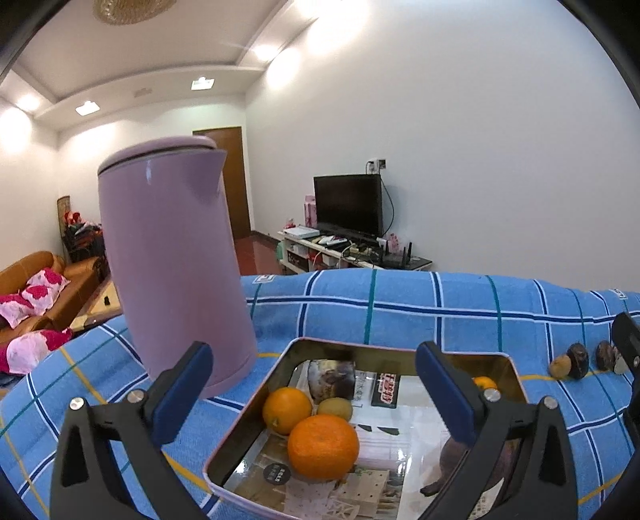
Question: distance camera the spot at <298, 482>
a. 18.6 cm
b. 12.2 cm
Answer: b

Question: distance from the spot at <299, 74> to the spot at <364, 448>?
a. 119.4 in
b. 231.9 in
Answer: a

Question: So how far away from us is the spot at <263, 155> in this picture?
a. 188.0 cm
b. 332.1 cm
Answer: b

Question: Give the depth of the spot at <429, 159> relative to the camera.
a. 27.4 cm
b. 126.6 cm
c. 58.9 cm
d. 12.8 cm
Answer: b

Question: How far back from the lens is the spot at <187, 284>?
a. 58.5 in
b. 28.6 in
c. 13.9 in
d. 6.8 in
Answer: d

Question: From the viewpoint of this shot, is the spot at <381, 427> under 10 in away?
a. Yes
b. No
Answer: a

